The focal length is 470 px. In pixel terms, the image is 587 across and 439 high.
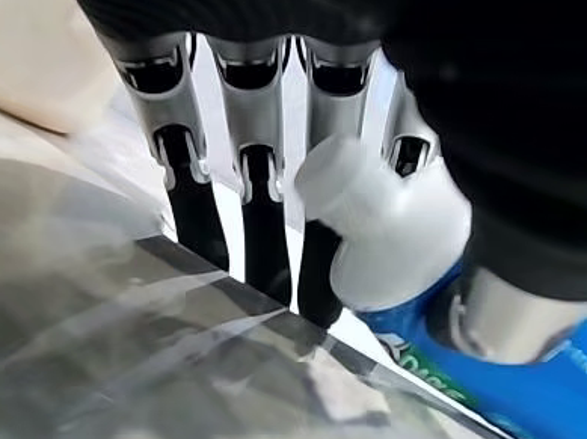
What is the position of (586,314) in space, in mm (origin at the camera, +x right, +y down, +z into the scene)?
(66, 22, 104)

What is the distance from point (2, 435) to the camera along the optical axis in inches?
2.92

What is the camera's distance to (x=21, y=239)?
0.097 metres

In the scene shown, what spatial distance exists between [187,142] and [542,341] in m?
0.115

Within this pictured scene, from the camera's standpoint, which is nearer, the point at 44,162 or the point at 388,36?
the point at 388,36

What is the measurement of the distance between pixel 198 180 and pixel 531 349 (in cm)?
11.1

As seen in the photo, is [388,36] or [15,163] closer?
[388,36]

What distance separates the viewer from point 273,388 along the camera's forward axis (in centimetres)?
12.9

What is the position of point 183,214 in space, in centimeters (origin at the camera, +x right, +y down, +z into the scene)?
(-3.7, -0.1, 15.9)

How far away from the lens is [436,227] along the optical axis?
136 mm

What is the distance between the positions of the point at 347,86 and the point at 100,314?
0.292 ft

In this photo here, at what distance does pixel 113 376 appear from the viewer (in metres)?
0.100

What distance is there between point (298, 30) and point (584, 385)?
0.156m

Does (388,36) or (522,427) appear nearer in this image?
(388,36)

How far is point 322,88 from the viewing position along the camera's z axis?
0.426 feet

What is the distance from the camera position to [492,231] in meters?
0.078

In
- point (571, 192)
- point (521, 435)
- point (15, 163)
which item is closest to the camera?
point (571, 192)

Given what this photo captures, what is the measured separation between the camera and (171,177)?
15.4 centimetres

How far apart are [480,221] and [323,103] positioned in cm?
6.5

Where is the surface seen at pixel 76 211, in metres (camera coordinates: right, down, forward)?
(-0.057, -0.002, 0.126)

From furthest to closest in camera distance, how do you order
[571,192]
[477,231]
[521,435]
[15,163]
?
[521,435], [15,163], [477,231], [571,192]

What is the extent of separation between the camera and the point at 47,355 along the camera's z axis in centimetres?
9.4

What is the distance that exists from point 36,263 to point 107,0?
62mm
